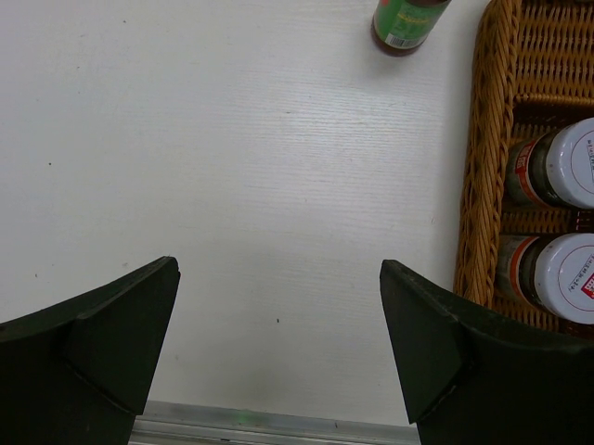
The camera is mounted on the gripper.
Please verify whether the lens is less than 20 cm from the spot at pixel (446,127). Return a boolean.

false

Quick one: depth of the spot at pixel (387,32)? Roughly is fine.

31 cm

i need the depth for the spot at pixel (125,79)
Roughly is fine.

35 cm

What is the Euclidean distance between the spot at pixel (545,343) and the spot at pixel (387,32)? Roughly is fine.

32 cm

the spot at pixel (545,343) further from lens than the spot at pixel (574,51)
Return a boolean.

false

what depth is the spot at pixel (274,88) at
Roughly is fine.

35 cm

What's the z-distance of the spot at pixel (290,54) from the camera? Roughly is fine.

35 cm

